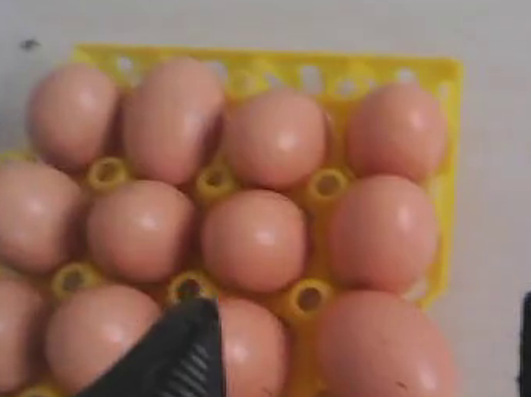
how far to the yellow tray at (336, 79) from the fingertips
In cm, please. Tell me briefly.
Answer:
roughly 23.9 centimetres
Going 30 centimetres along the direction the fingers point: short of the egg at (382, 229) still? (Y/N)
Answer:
N
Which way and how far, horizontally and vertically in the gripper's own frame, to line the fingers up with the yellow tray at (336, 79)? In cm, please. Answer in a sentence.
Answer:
It's 0.9 centimetres to the left and 2.4 centimetres down.
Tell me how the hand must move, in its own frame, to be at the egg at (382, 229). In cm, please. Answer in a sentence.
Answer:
In gripper coordinates, the offset from the fingertips to the egg at (382, 229) is 0.8 centimetres to the right, 5.7 centimetres down and 15.3 centimetres forward.
